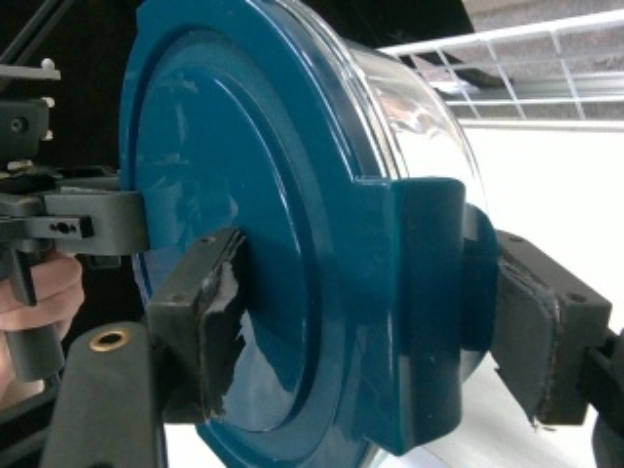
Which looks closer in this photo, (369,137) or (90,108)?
(369,137)

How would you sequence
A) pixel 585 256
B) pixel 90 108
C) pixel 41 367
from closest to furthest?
1. pixel 41 367
2. pixel 585 256
3. pixel 90 108

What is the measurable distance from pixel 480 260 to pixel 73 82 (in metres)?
1.139

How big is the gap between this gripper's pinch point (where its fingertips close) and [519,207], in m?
0.331

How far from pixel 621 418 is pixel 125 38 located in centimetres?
119.7

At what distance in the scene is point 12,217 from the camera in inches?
6.66

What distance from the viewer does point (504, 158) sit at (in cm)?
42.5

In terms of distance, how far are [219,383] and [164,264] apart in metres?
0.108

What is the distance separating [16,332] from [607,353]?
0.252 meters

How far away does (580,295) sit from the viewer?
2.67 inches

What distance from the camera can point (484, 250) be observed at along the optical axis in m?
0.084

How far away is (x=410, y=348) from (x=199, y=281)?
1.50 inches

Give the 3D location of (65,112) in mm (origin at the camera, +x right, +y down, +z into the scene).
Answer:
(-581, -288, 1007)

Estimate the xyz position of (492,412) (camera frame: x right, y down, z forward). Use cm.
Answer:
(13.8, 13.6, 31.9)

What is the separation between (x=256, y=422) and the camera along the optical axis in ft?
0.417

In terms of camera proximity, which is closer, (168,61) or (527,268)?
(527,268)

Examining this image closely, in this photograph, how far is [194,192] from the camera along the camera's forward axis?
0.433 ft

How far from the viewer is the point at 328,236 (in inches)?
3.04

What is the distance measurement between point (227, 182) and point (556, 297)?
0.244ft

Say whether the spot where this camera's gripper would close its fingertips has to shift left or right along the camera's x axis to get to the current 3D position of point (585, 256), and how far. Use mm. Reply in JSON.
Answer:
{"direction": "right", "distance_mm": 207}

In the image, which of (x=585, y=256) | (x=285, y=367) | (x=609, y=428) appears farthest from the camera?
(x=585, y=256)

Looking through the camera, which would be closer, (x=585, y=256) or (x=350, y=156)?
(x=350, y=156)

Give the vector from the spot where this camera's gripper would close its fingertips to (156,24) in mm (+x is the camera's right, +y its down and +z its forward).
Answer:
(-56, -67, 11)

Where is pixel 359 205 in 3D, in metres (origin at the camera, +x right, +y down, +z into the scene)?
(0.008, -0.005, 0.070)

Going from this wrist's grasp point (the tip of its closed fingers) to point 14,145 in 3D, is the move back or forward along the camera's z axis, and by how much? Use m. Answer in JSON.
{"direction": "forward", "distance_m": 0.105}

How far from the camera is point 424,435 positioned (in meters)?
0.075

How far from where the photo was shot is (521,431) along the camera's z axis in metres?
0.301
